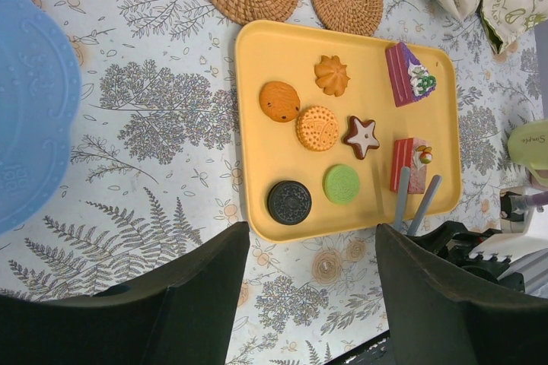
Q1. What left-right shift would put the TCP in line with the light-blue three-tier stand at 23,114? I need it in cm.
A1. It's 21 cm left.

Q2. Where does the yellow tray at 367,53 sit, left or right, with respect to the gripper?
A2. Should be right.

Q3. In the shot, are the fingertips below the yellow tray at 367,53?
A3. Yes.

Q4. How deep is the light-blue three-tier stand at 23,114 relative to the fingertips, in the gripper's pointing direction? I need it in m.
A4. About 0.11 m along the axis.

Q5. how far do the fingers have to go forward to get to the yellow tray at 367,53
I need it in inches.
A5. Approx. 11 in.

